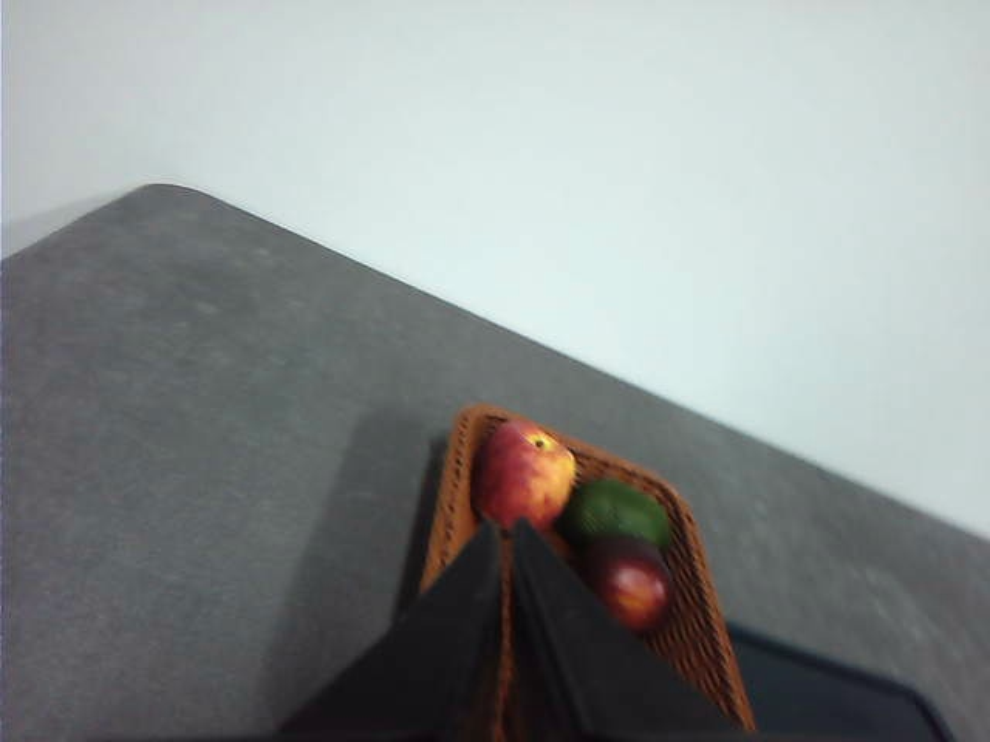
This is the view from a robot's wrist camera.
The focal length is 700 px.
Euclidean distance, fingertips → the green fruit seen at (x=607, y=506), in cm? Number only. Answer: 38.8
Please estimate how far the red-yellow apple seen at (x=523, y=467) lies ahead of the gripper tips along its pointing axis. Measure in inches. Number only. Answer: 12.1
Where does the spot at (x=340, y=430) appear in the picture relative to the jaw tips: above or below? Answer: above
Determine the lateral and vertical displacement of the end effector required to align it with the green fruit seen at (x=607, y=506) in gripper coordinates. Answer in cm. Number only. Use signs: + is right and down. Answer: [+7.0, +19.3]
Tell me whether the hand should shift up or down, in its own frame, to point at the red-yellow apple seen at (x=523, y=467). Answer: down
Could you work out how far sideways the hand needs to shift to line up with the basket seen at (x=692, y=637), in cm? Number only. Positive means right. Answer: +11.5
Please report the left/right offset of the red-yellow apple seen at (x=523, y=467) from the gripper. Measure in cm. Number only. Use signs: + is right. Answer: +1.0
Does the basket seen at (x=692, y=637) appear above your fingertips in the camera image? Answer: no
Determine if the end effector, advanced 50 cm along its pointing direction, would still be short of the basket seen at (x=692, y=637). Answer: no
